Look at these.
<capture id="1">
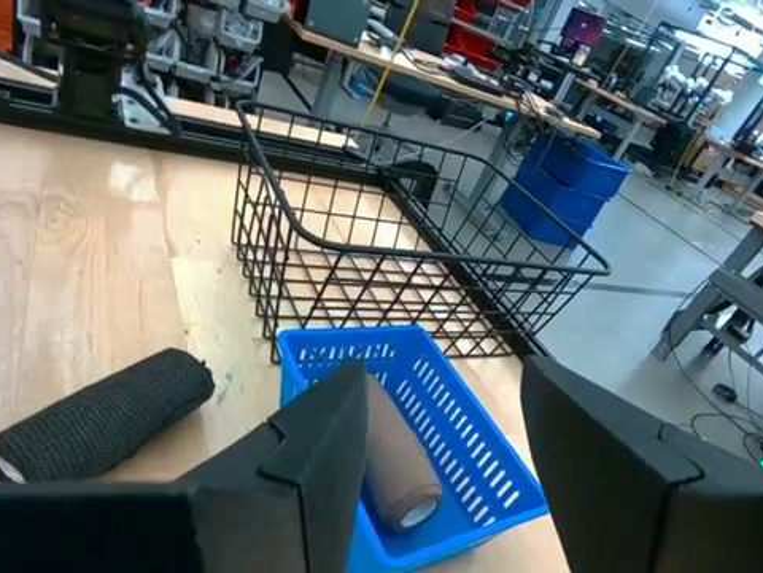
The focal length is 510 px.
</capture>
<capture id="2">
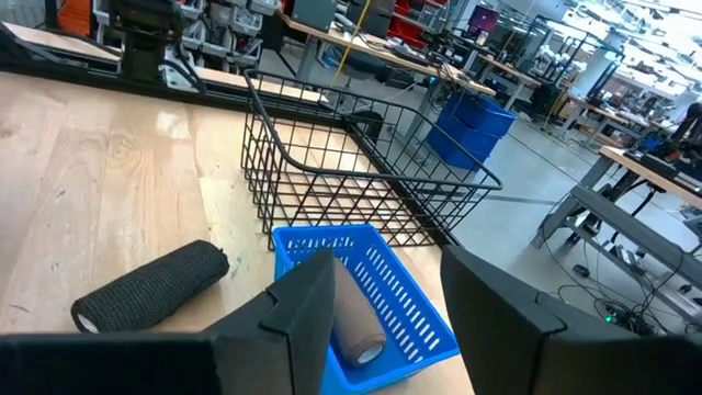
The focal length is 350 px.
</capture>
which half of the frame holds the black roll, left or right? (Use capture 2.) left
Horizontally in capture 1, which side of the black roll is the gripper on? right
